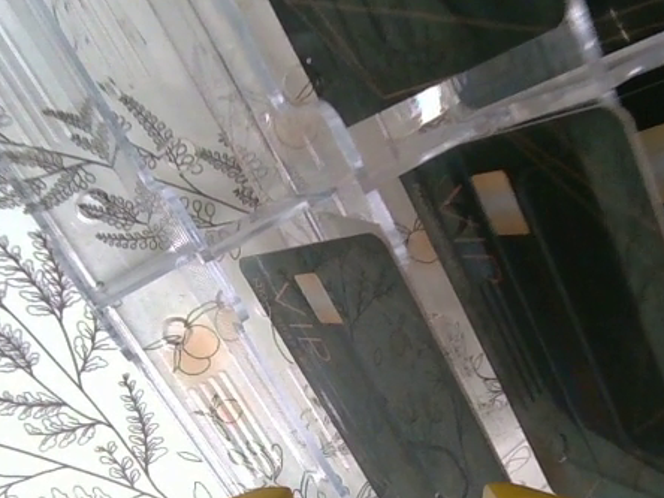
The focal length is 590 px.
Q: Is point x=269, y=51 at less than 23 centimeters from the camera?
(A) Yes (B) No
A: A
Q: Give the depth of point x=142, y=0 relative to the camera.
(A) 8.4 centimeters (B) 14.4 centimeters (C) 4.9 centimeters (D) 2.9 centimeters
A: B
Q: Tell me the distance from the viewpoint to point x=165, y=259.
(A) 8.6 centimeters (B) 15.0 centimeters
A: B
Q: How far into the scene is point x=317, y=174, counting from the camera?
(A) 8.5 centimeters (B) 28.6 centimeters (C) 15.6 centimeters (D) 4.7 centimeters
A: C
Q: Give the depth of point x=633, y=50 relative to the camera.
(A) 34.5 centimeters (B) 16.1 centimeters (C) 3.5 centimeters (D) 7.5 centimeters
A: D
Q: Roughly how far is point x=254, y=253 from point x=165, y=259 in the actual scene?
(A) 4.5 centimeters (B) 2.2 centimeters
A: B
Q: Please verify whether the lens is less than 10 centimeters from point x=254, y=253.
(A) No (B) Yes
A: A
Q: How far away does point x=214, y=44 sit from the point where this was shot?
(A) 23.5 centimeters (B) 14.8 centimeters
A: B
